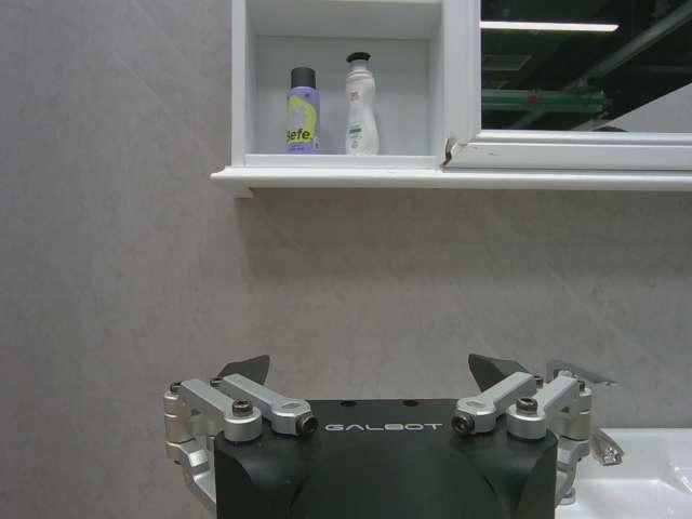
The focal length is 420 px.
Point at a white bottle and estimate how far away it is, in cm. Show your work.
Location: (361, 132)
Edge pixels: (362, 52), (362, 155)
Apparent span = 155 − 52 = 103 px
Actual span ≈ 14.3 cm
Distance from the camera = focal length × actual span / apparent span = 420 × 14.3 / 103 = 58.3 cm
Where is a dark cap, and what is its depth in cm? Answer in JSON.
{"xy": [304, 76], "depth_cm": 56.2}
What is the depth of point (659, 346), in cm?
67.6
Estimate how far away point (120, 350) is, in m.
0.645
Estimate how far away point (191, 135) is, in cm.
64.7
